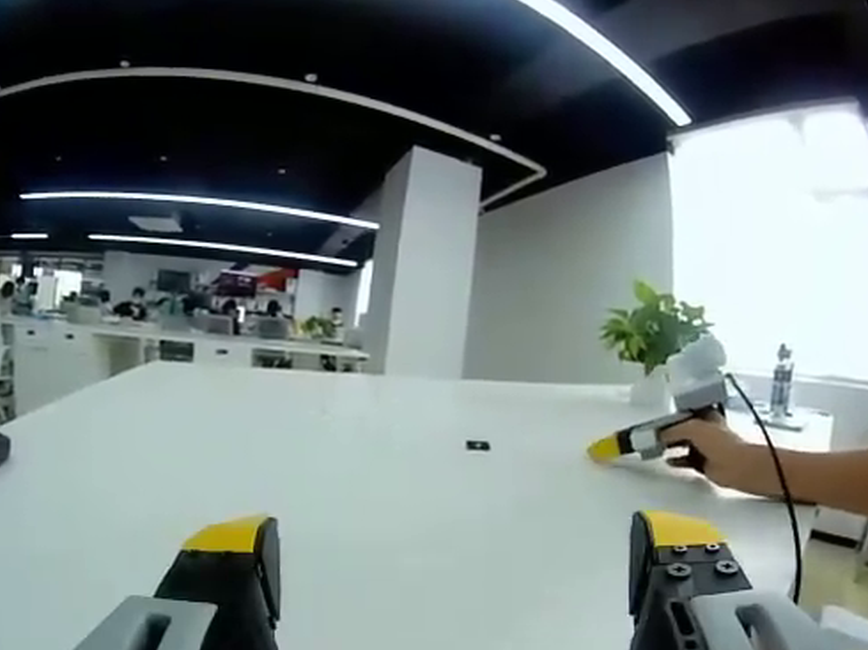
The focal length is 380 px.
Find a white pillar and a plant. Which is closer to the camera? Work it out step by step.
White pillar: at (429, 206), depth ≈ 300.9 cm
Plant: at (649, 333), depth ≈ 96.6 cm
Comparison: 96.6 < 300.9
Closer to the camera: plant
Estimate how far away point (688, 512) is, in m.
0.27
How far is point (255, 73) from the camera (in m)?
1.95
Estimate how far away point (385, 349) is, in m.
3.02
